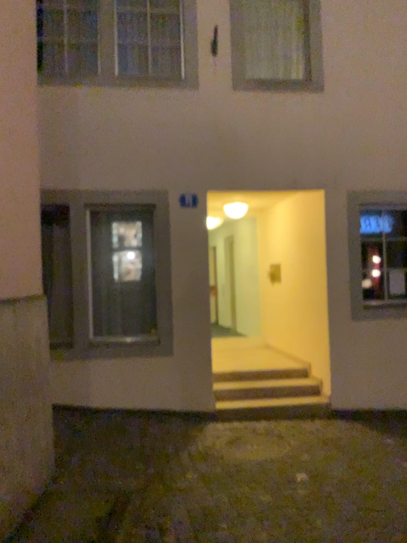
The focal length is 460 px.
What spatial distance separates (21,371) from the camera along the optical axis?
298 centimetres

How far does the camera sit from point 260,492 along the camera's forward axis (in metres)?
3.32

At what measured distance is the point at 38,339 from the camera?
3332 millimetres

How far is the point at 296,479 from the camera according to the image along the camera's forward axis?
354 cm

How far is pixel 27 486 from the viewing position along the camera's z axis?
10.0 feet

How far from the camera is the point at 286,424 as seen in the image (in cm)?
497

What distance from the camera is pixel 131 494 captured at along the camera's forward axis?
3297 millimetres

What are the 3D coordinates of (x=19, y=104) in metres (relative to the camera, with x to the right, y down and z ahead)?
(-1.24, -1.10, 3.09)

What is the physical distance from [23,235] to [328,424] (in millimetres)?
3743

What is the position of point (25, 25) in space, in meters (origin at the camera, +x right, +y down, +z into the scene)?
(-1.28, -1.74, 3.30)

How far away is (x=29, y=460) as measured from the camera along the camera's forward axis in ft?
10.2

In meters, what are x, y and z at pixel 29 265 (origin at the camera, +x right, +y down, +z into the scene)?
(-1.20, 0.00, 3.15)

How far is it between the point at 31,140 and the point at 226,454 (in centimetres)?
306

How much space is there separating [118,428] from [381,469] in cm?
251

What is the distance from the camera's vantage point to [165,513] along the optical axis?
9.92ft
